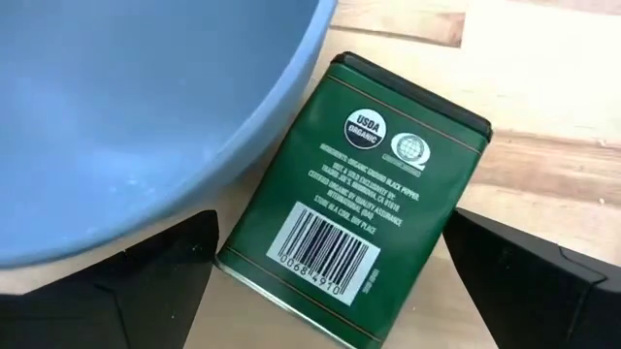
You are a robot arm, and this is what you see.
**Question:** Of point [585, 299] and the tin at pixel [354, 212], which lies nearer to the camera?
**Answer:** point [585, 299]

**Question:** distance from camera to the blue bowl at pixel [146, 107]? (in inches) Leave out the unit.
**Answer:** 5.0

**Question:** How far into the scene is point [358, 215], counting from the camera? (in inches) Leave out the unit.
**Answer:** 3.8

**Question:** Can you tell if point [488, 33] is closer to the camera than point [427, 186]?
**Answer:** no

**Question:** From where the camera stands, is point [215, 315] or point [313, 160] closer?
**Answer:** point [313, 160]

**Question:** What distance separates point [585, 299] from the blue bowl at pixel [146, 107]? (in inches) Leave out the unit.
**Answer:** 5.8

